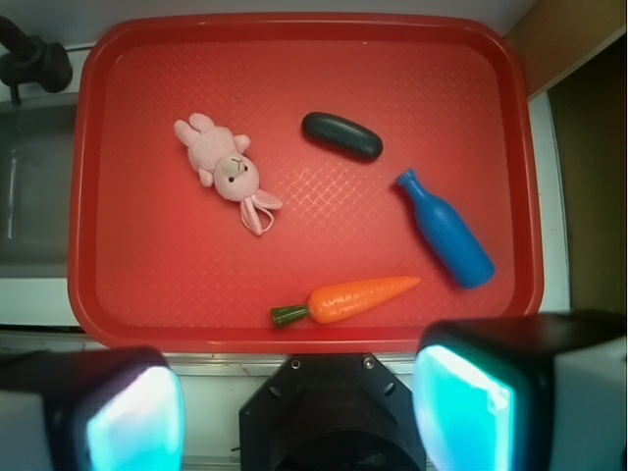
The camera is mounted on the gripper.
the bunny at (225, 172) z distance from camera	24.7 cm
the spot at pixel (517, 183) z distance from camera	27.9 cm
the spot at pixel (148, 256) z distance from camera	27.4 cm
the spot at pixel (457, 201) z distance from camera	28.1 cm
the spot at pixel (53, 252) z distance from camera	27.9 cm
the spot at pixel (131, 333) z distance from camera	26.4 cm
